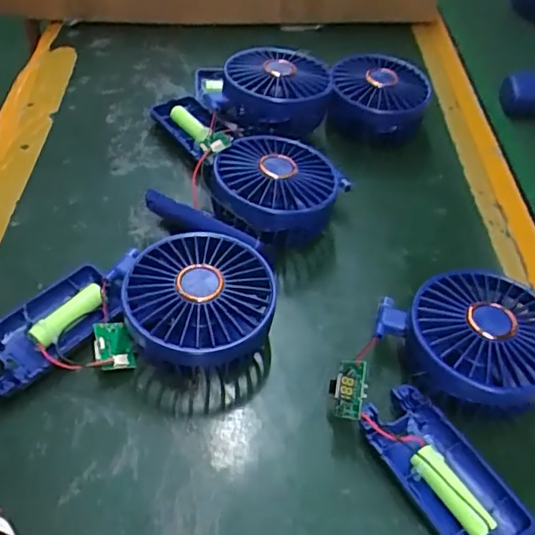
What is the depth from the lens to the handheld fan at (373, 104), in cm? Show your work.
Opposite edges: (330, 98), (431, 98)
True span parallel to the image plane: about 8.7 cm
Span in the image = 431 - 330 = 101 px
Focal length: about 570 px
Distance from the camera = focal length * true span / span in the image = 570 * 8.7 / 101 = 49.1 cm
